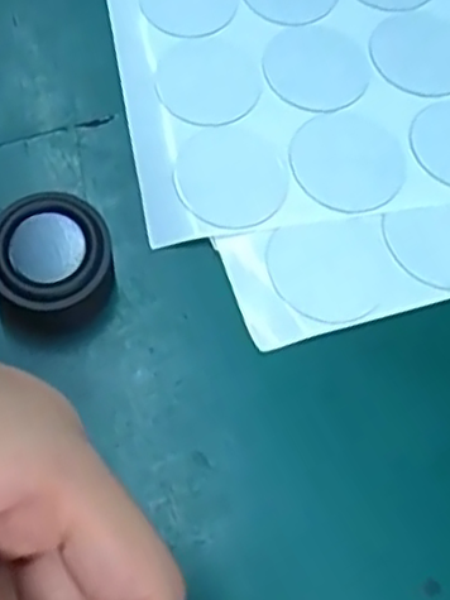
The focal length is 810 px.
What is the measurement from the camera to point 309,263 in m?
0.277

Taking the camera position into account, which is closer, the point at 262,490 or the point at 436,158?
the point at 262,490

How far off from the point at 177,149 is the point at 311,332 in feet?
0.253

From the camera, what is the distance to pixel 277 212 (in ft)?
0.921

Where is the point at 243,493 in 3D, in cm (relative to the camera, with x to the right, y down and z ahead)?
(0.4, 5.5, 25.6)

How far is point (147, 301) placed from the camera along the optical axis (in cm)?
27.1

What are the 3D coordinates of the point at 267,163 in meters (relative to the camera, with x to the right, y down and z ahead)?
(0.015, -0.048, 0.286)

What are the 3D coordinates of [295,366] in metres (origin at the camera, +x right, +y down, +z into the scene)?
(0.021, 0.019, 0.267)

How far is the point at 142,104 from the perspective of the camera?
29.2 cm

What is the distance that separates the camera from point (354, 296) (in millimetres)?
274

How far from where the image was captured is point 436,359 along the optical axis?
0.271m

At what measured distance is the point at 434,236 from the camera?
283 mm

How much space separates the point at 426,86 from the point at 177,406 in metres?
0.147

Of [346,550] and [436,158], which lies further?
[436,158]

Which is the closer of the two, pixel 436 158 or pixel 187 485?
pixel 187 485

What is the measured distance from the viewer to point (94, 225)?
0.252 m

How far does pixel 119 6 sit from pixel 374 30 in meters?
0.099

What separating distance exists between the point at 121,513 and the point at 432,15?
0.764 ft

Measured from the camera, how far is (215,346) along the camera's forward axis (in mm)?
269

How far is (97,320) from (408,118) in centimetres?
13.3

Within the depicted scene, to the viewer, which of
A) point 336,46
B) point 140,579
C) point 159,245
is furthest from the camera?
point 336,46

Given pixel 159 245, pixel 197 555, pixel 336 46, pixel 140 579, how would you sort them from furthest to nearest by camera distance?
pixel 336 46 → pixel 159 245 → pixel 197 555 → pixel 140 579

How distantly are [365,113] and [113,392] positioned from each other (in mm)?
134
